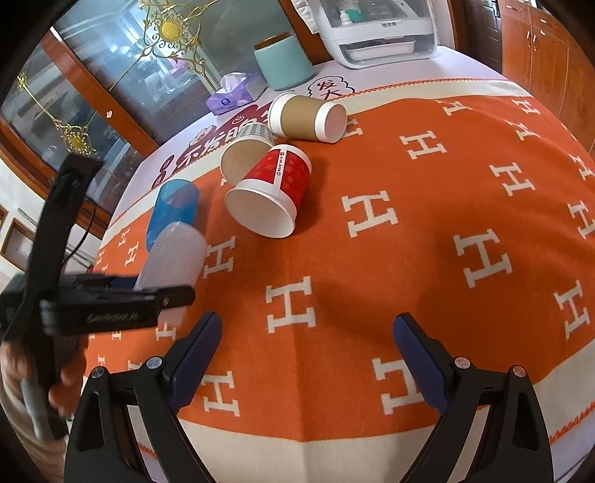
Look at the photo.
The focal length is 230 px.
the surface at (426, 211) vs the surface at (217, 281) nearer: surface at (426, 211)
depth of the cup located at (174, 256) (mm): 184
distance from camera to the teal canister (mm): 364
